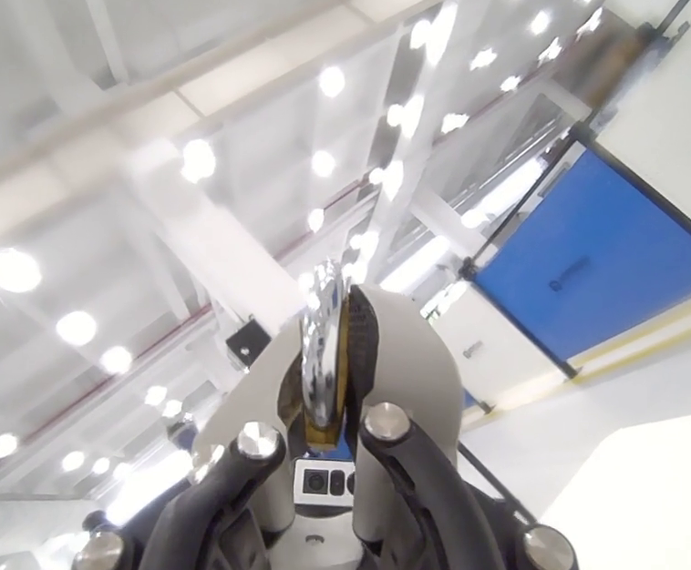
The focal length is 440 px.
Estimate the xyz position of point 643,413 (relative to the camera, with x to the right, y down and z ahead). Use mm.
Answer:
(1361, 587, 1945)

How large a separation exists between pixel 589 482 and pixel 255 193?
15.837 ft

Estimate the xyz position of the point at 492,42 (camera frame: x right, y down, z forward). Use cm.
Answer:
(184.2, -305.5, 577.2)

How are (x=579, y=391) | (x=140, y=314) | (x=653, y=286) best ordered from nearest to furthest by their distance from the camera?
(x=653, y=286)
(x=579, y=391)
(x=140, y=314)

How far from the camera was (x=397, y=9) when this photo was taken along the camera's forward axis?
4.11 m

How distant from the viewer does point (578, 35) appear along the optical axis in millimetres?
6900

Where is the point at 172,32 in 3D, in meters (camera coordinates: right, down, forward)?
(-1.369, -1.990, 3.552)

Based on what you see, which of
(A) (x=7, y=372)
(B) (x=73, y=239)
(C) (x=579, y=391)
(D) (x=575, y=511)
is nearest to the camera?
(D) (x=575, y=511)

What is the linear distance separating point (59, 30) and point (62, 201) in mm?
1165

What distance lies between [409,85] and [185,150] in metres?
3.04

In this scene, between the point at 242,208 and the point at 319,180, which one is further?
the point at 319,180

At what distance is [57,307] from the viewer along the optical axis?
4311 millimetres

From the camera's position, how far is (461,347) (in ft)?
11.13

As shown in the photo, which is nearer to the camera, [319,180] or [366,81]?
[366,81]

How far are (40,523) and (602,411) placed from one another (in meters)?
7.33

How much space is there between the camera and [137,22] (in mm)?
3326

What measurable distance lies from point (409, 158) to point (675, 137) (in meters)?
4.09

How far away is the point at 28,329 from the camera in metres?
4.24

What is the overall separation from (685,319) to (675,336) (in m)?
0.13

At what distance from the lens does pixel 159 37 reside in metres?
3.51

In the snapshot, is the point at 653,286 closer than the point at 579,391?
Yes

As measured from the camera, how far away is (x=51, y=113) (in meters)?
3.34

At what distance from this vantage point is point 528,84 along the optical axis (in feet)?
22.48
